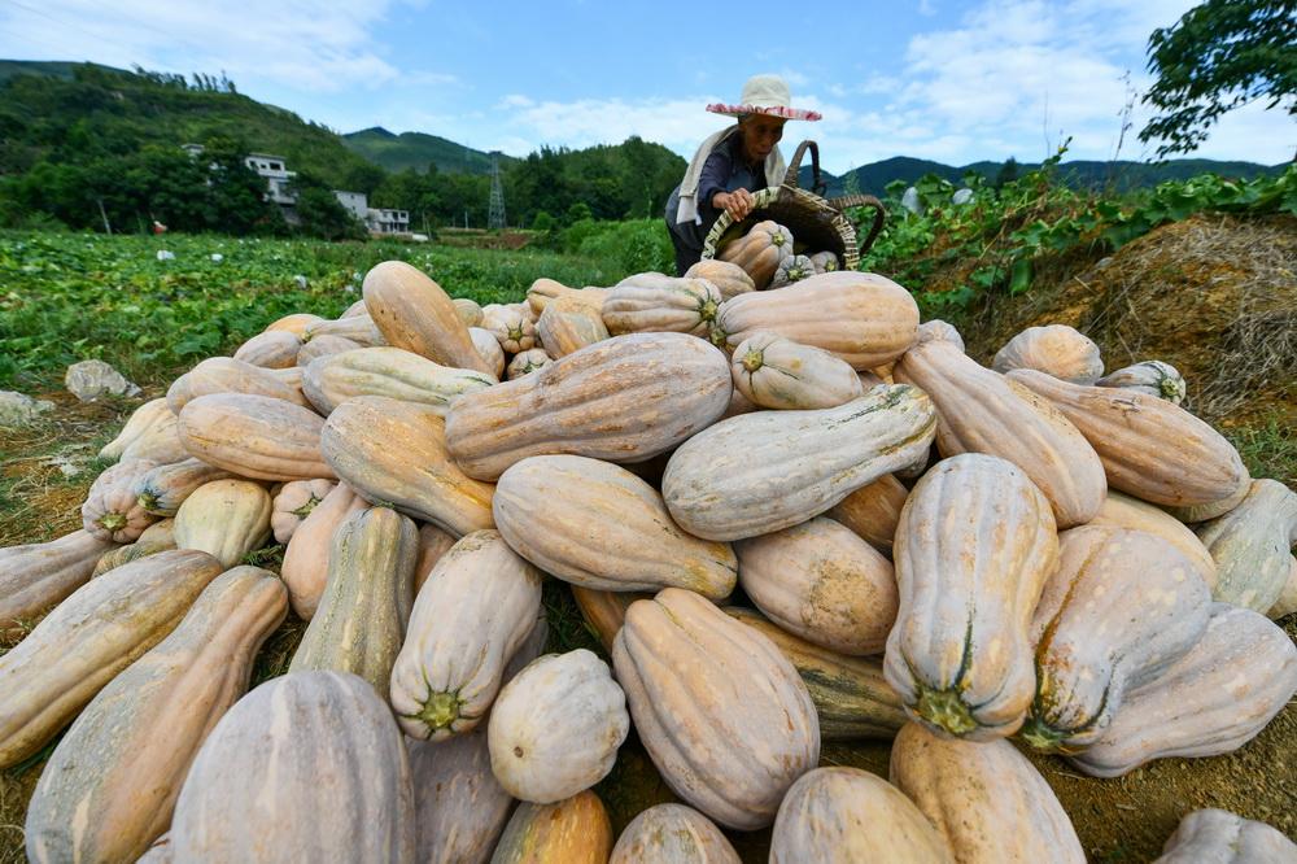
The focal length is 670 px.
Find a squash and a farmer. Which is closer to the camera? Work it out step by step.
Squash: at (594, 404), depth ≈ 107.7 cm
Farmer: at (732, 166), depth ≈ 235.8 cm
Compare the depths: 107.7 < 235.8
Closer: squash
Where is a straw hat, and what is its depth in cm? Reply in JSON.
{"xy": [765, 100], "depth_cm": 214.0}
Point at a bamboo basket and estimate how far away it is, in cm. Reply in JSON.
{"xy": [804, 216], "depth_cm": 195.5}
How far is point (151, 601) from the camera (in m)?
1.080
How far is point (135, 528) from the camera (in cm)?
128.9
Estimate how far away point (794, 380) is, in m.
1.068
